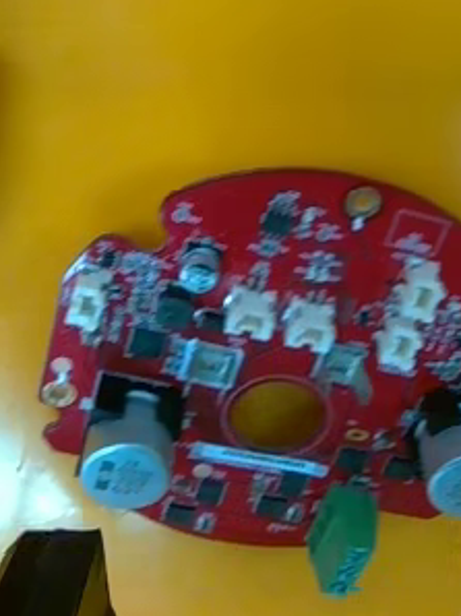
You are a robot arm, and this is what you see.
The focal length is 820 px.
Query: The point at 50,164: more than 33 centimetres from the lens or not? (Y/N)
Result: N
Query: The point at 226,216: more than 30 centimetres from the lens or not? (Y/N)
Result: N
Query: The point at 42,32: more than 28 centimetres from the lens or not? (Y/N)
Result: N
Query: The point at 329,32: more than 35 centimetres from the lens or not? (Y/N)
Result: N
